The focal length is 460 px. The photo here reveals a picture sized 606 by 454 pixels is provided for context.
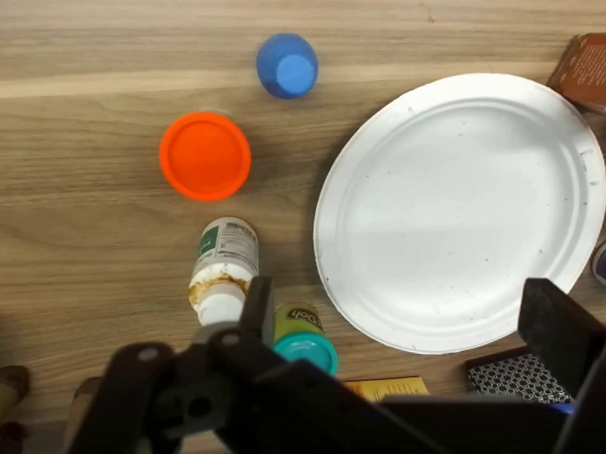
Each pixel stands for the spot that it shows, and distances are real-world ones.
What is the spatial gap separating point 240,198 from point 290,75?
0.482 feet

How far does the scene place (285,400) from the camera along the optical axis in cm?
8.7

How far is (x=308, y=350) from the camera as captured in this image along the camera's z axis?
0.322 metres

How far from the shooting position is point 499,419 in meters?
0.090

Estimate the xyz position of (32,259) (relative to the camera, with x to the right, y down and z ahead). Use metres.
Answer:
(-0.194, 0.023, 0.336)

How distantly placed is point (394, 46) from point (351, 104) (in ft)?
0.150

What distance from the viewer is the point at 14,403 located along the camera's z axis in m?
0.351

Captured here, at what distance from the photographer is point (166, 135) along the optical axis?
258 mm

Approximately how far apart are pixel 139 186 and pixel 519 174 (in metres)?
0.277

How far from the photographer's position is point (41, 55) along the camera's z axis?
28.6 cm

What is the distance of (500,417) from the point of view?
90mm

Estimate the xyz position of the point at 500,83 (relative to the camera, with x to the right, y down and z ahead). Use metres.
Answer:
(0.129, -0.094, 0.300)

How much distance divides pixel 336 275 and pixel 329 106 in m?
0.122

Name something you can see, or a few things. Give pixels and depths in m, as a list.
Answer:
- teal lid (308, 347): 0.321 m
- white plate (454, 208): 0.351 m

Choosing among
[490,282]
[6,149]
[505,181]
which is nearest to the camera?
[6,149]

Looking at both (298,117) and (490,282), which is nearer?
(298,117)

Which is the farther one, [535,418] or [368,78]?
[368,78]

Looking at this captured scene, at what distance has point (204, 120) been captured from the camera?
25.7cm
